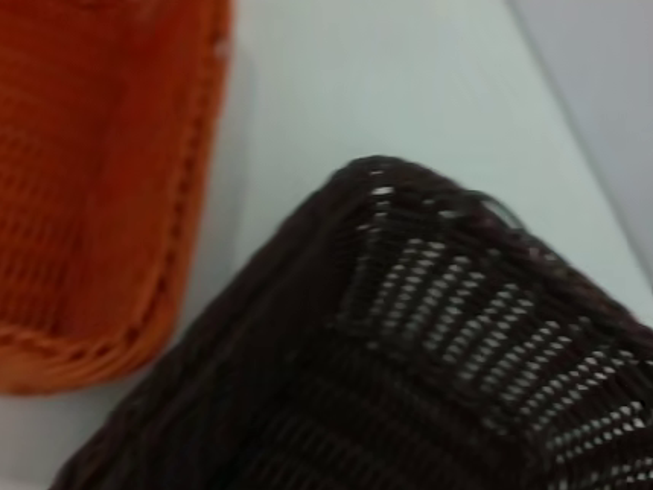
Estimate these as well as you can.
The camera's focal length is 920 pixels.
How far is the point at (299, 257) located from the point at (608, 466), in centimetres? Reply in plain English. The distance is about 17.5 cm.
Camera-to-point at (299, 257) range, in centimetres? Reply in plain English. 34.5 cm, roughly.
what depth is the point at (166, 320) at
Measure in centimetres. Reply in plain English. The depth is 31.2 cm.
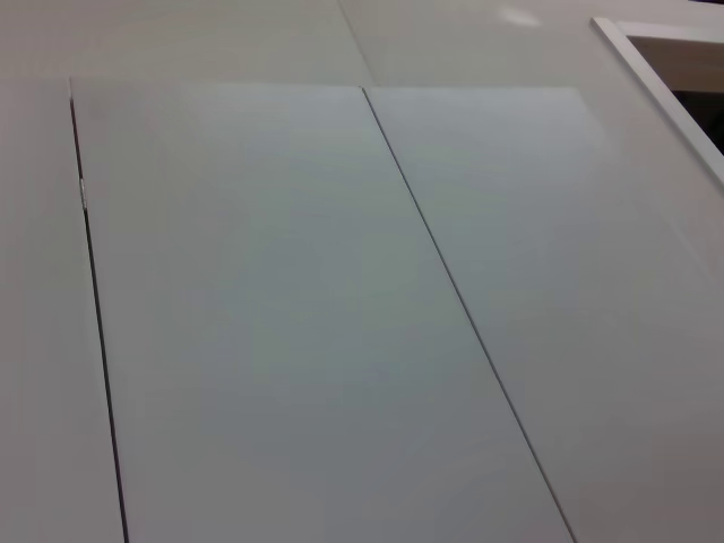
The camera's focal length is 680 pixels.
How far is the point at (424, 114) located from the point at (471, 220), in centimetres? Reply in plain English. The distance is about 21.8 cm.
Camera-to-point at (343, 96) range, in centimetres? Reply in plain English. 101.2 cm, roughly.
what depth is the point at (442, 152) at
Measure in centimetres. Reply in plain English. The depth is 99.5 cm.
